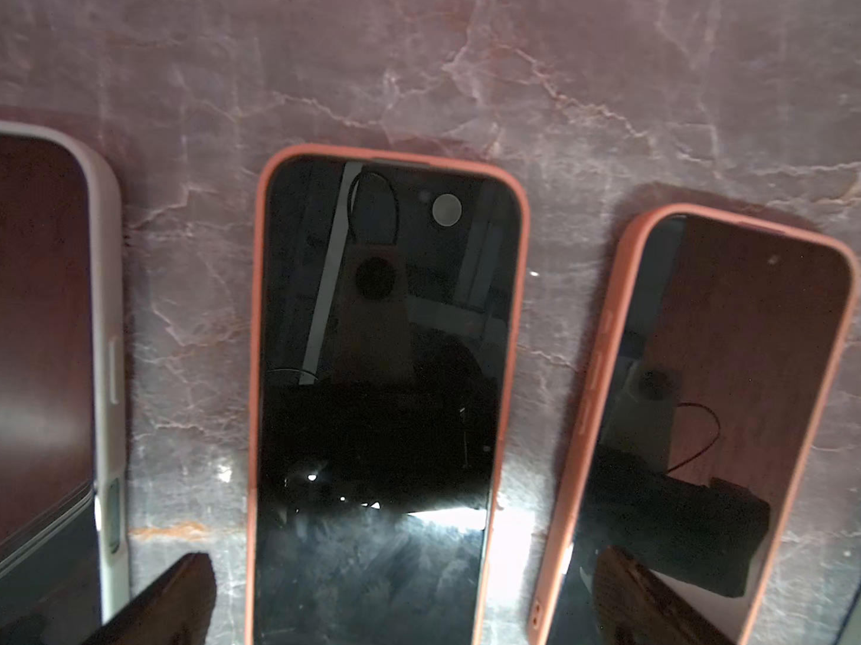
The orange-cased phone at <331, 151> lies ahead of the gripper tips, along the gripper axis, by 5.7 centimetres.
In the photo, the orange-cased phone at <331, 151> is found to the left of the gripper.
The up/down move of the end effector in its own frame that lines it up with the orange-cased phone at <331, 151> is 8.3 centimetres up.
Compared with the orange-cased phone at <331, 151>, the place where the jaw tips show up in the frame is lower.
